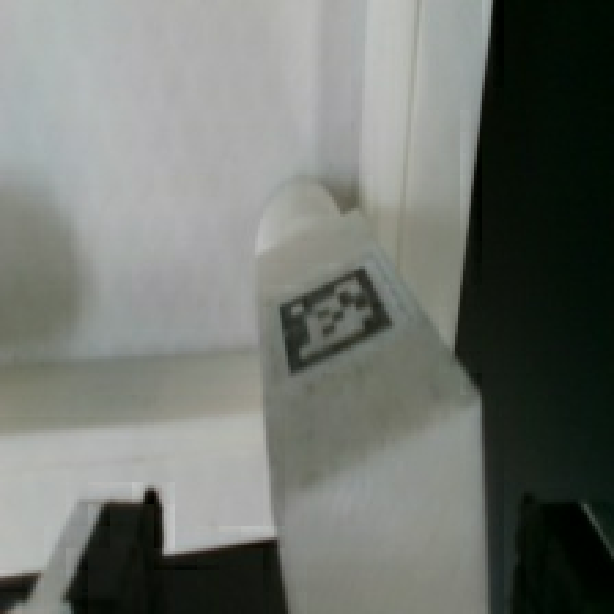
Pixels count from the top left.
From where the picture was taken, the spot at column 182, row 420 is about 13.1 cm away.
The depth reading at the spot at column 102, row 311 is 14.4 cm.
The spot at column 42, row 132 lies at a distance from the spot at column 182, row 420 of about 6.4 cm.
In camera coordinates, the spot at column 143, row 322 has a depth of 14.8 cm.
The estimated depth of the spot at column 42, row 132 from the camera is 13.0 cm.
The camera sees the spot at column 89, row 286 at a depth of 14.2 cm.
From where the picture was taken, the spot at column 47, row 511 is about 12.8 cm away.
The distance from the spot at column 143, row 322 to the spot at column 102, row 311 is 1.3 cm.
